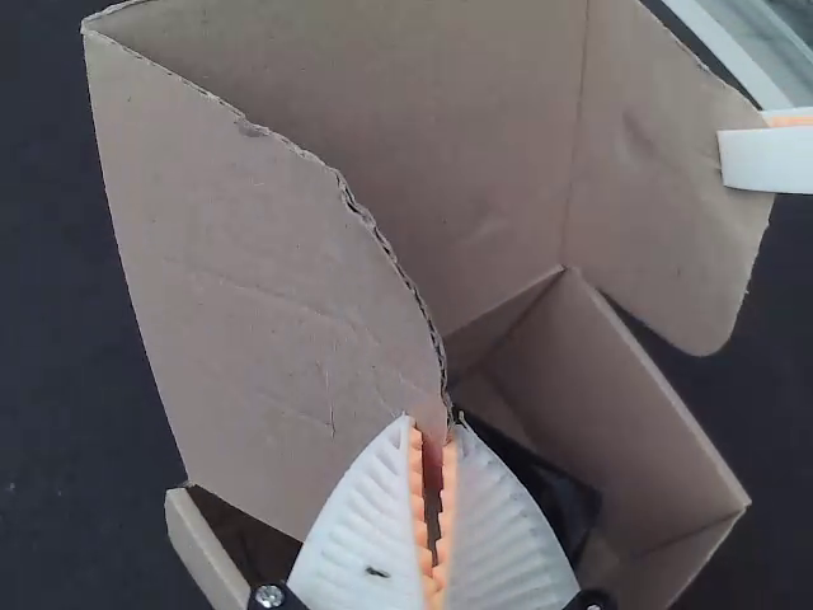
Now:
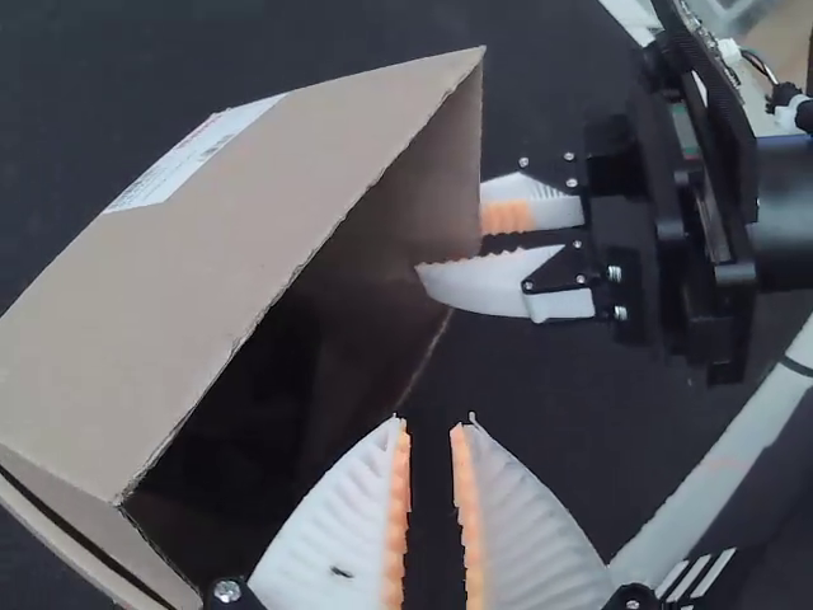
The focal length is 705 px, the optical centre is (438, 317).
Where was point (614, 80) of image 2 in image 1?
out of view
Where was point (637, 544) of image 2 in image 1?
out of view
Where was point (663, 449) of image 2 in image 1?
out of view
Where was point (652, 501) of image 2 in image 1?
out of view
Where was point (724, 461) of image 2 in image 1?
out of view
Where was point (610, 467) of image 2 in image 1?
out of view
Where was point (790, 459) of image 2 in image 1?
out of view
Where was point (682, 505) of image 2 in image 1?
out of view
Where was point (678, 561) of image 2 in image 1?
out of view
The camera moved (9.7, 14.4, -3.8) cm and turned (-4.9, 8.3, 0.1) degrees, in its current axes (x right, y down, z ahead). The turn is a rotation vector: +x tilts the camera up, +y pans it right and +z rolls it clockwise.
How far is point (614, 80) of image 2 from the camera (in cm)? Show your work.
In image 1: out of view, so can't triangulate
Depth by eye: about 59.8 cm
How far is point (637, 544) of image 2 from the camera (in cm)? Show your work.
In image 1: out of view, so can't triangulate
Depth by eye: about 36.8 cm
